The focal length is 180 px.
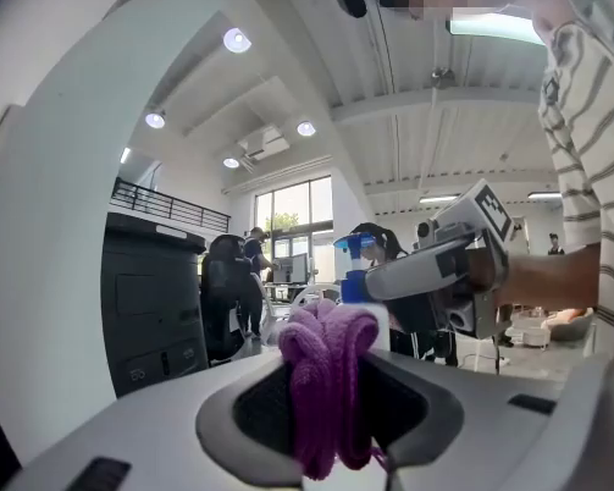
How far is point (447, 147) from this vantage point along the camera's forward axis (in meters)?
2.059

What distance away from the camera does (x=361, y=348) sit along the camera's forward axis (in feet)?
0.253

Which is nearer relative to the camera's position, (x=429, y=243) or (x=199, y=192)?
(x=429, y=243)

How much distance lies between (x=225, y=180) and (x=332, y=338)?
801.0 cm

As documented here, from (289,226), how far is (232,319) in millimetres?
5240

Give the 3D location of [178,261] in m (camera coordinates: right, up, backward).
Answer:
(-0.500, -0.057, -0.645)

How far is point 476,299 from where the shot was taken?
0.414ft

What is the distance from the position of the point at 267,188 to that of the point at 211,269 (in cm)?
617.5

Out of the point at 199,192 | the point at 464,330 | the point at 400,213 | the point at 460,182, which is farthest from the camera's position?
the point at 199,192

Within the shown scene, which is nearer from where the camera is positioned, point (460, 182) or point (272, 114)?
point (460, 182)

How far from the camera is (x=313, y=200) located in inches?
235.71

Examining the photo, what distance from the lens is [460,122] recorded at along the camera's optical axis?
1.585 metres

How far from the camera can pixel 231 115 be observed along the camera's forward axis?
4.452m

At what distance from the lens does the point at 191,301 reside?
682 mm

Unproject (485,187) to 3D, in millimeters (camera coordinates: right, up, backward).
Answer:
(181, 64, -138)

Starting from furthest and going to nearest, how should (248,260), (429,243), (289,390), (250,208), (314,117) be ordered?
(250,208)
(314,117)
(248,260)
(429,243)
(289,390)

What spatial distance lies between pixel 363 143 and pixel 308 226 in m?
3.836

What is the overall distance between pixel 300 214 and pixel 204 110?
4.235 m

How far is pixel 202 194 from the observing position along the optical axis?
597.8 cm

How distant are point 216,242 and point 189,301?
1.782ft

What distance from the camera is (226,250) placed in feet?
3.865

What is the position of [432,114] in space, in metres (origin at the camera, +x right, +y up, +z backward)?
(1.297, 1.433, -1.495)

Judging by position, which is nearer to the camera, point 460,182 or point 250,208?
point 460,182
